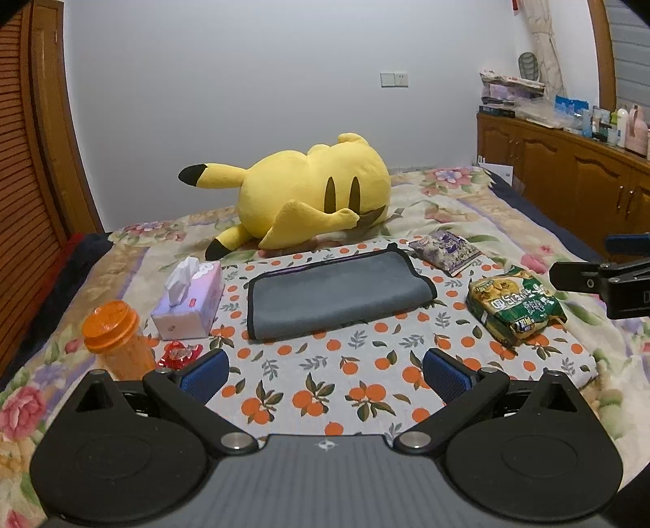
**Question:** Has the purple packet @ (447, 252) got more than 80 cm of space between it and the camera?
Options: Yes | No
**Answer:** No

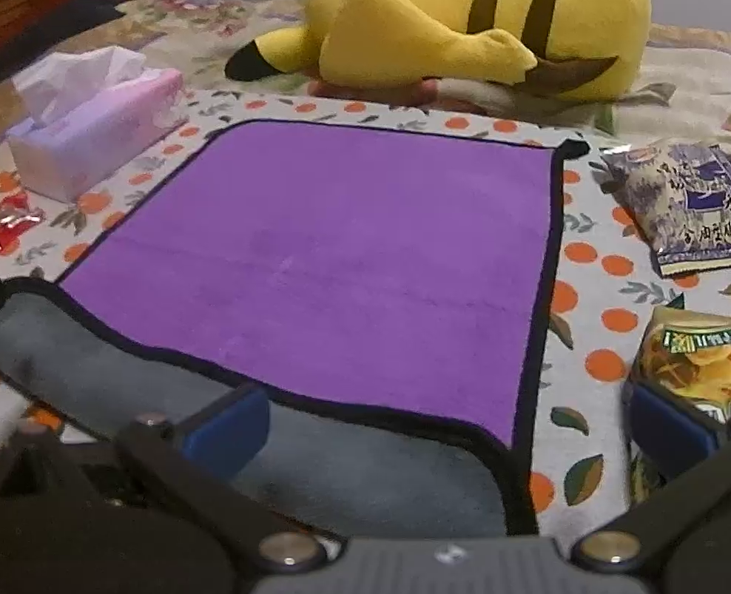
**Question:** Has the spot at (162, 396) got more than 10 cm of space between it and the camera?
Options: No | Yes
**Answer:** Yes

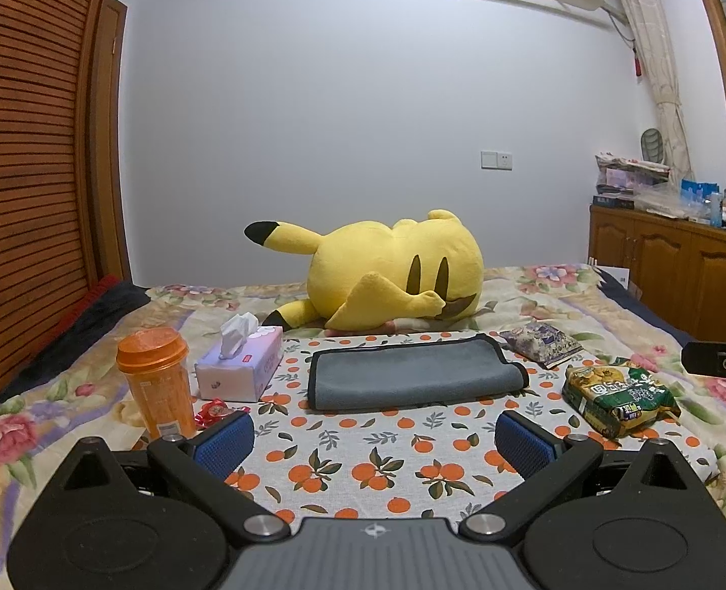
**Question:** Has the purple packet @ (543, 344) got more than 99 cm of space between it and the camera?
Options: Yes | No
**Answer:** No

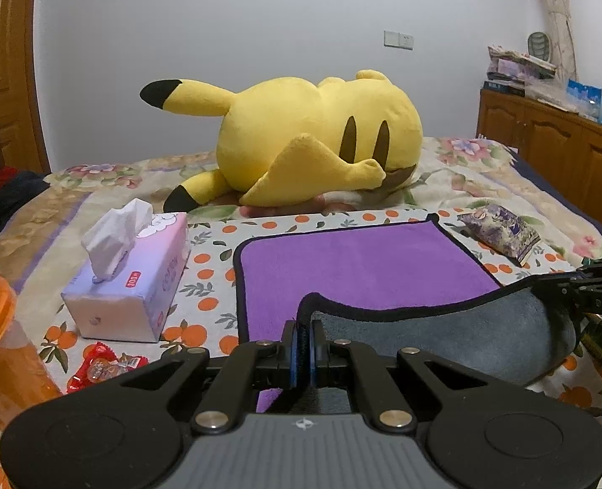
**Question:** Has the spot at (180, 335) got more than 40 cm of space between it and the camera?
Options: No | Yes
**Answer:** No

